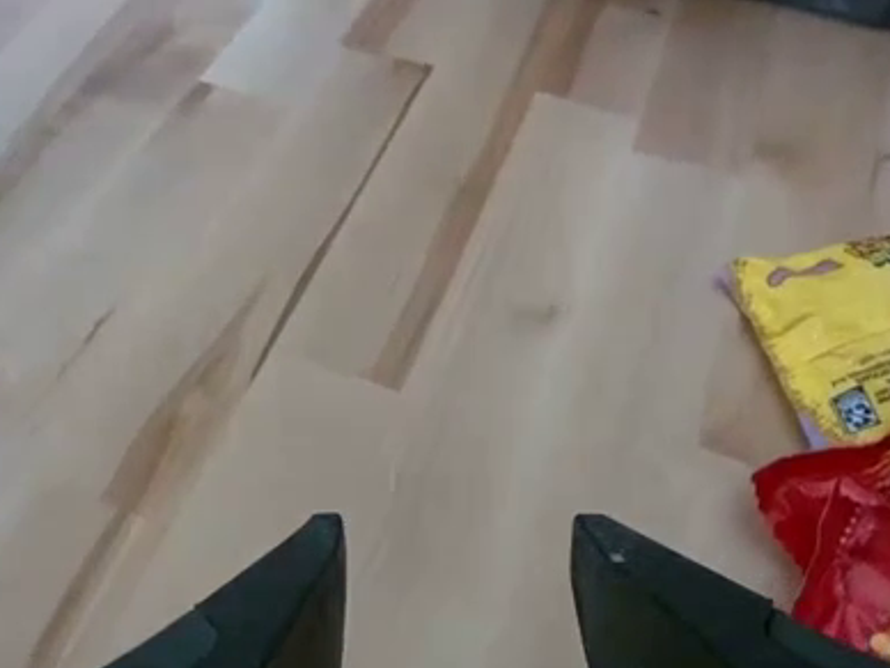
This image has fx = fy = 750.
Which horizontal side of the yellow candy packet at x=859, y=308 does the robot's hand occupy in the photo? Answer in JSON.
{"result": "left"}
Does 20 centimetres of forward motion overshoot the yellow candy packet at x=859, y=308, in terms of where the gripper's fingertips end up? Answer in JSON.
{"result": true}
